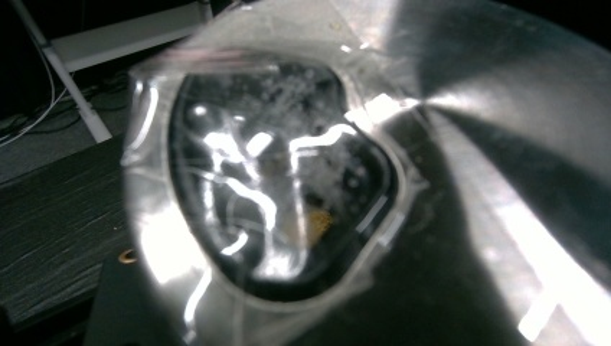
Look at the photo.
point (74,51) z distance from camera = 2.44 meters
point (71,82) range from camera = 2.52 meters
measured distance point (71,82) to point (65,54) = 0.22 meters
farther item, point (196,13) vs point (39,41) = point (196,13)
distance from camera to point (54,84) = 2.62 meters
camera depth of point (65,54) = 2.42 meters
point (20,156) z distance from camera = 2.39 meters
